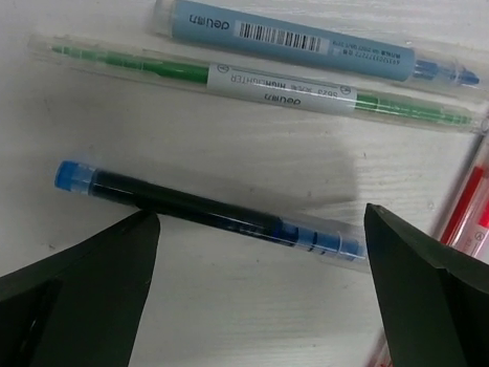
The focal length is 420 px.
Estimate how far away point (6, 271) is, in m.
0.152
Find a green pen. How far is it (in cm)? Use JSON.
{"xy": [143, 65], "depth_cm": 12.7}
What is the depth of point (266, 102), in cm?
13.5
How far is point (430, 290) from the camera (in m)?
0.087
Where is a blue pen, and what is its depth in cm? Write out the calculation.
Location: (183, 20)
Edge pixels: (332, 68), (339, 33)
Apparent span = √((339 - 332)² + (68 - 33)²) = 36 px
True span ≈ 1.1 cm
Depth = focal length × true span / apparent span = 420 × 1.1 / 36 = 12.8 cm
